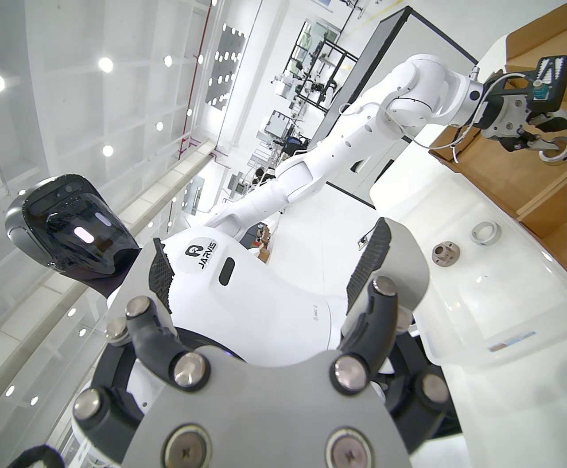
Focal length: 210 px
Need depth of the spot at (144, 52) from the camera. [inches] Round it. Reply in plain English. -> Seen from the camera, the spot at (144, 52) lies at a depth of 148 inches.
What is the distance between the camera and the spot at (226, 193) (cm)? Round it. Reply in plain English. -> In camera coordinates, the spot at (226, 193) has a depth of 604 centimeters.
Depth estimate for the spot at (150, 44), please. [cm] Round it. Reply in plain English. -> From where the picture was taken, the spot at (150, 44) is about 380 centimeters away.
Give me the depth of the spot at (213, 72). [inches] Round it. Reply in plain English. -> The spot at (213, 72) has a depth from the camera of 206 inches.
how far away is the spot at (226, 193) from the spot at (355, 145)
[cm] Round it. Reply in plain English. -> Taking depth into account, the spot at (355, 145) and the spot at (226, 193) are 586 centimeters apart.
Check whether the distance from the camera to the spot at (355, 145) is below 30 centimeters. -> Nope.
